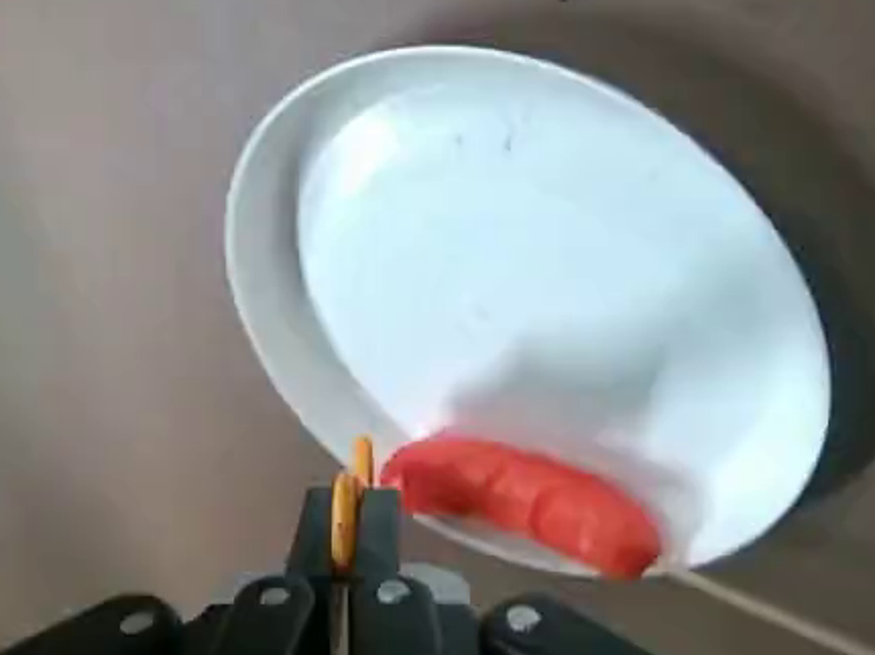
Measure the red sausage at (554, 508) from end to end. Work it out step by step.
True size ≈ 9.2 cm
Opposite edges: (391, 456), (660, 542)
Size in pixels = √((660 − 391)² + (542 − 456)²) = 282 px
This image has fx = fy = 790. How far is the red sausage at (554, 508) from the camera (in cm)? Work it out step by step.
Distance = focal length × true size ÷ size in pixels = 790 × 9.2 ÷ 282 = 25.8 cm
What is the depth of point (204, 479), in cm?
39.9
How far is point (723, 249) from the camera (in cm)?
19.1
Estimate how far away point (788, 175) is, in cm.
18.2
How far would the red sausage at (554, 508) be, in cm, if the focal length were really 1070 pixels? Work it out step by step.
Distance = focal length × true size ÷ size in pixels = 1070 × 9.2 ÷ 282 = 34.9 cm
